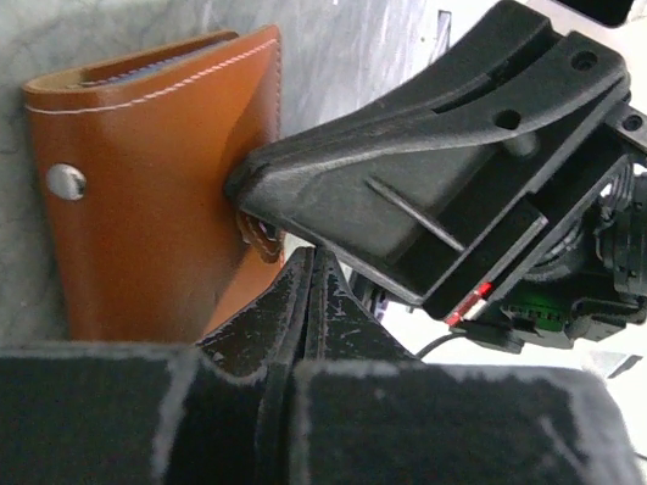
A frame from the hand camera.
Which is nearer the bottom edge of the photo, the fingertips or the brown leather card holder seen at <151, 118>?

The fingertips.

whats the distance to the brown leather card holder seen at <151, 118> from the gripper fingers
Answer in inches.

Roughly 2.6 inches.

